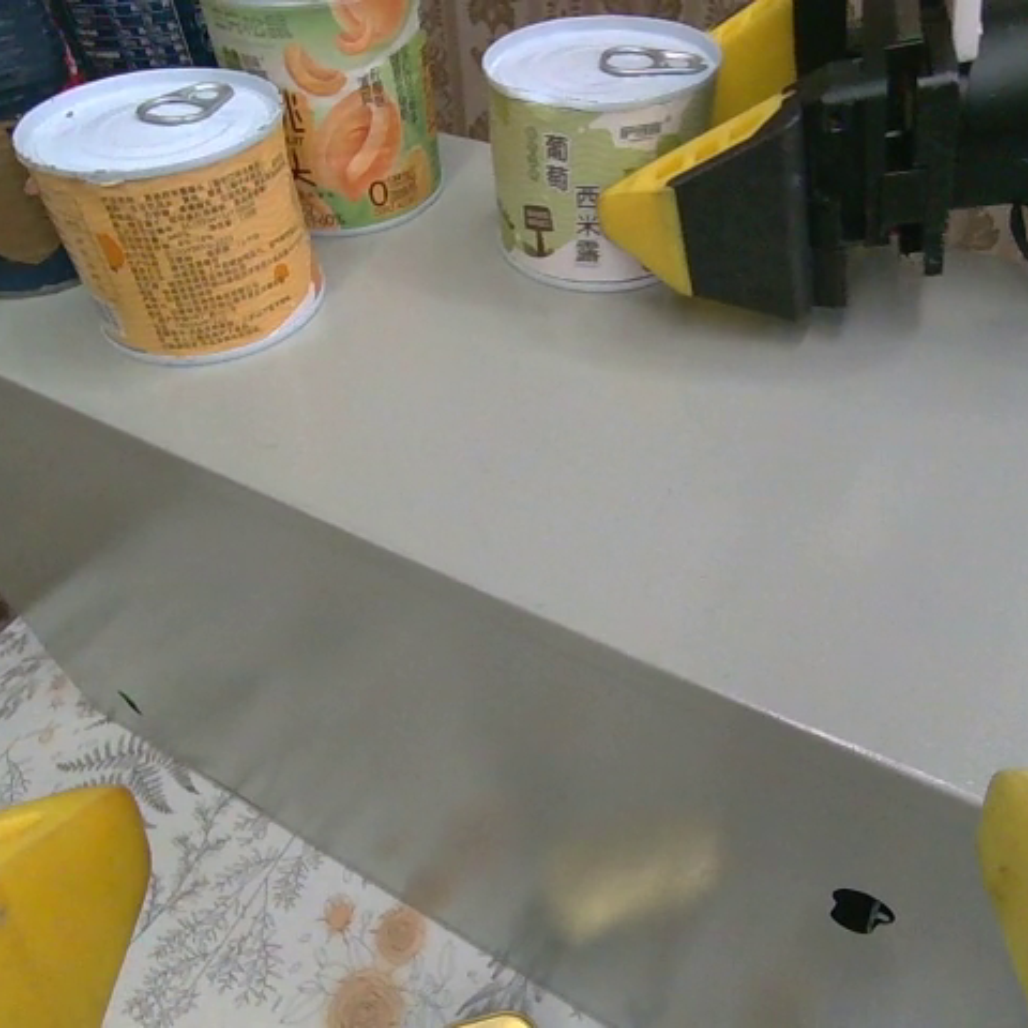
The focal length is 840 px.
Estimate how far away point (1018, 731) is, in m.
0.167
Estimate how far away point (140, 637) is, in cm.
38.2
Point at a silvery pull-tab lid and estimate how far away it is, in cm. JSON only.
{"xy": [630, 63], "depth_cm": 25.8}
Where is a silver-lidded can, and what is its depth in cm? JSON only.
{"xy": [602, 95], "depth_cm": 24.2}
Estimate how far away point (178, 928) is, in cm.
47.6
